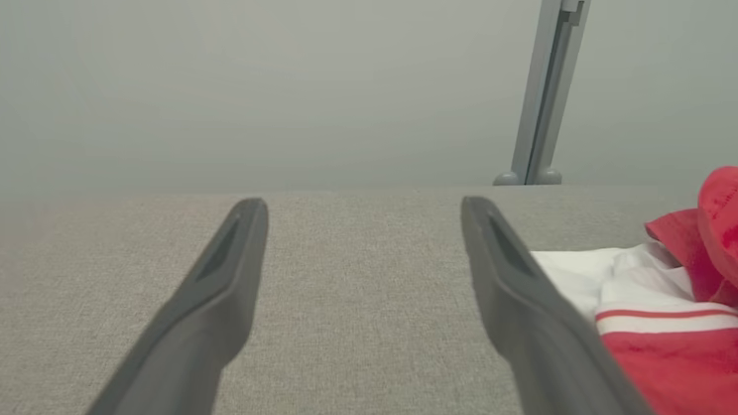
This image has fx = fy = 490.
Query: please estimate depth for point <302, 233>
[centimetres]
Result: 38.3 centimetres or so.
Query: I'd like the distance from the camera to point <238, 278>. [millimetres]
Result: Roughly 84 millimetres.
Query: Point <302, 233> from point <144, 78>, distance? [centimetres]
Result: Around 40.0 centimetres.
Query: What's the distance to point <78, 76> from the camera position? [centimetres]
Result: 62.5 centimetres or so.
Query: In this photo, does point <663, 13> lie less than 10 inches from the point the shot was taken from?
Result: No.
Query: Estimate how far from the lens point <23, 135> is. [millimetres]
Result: It's about 654 millimetres away.
